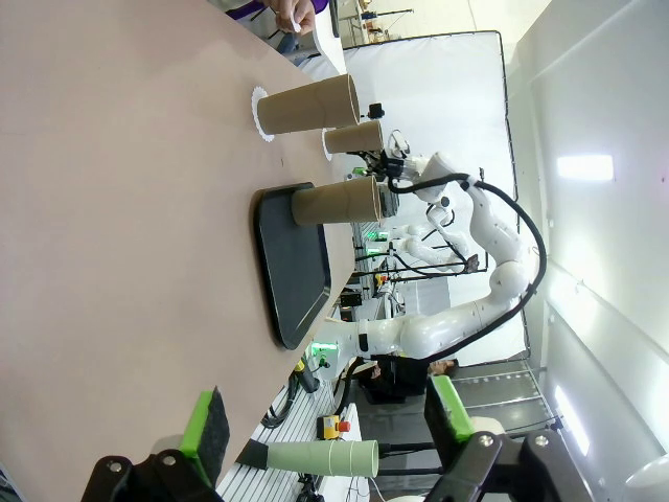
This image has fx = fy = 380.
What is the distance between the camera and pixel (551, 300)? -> 141.2 in
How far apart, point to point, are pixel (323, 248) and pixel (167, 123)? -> 21.7 in
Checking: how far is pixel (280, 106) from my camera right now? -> 22.4 in
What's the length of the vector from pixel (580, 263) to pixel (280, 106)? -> 128.6 in
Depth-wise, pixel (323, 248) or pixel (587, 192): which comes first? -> pixel (323, 248)
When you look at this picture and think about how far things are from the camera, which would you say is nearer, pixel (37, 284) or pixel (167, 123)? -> pixel (37, 284)
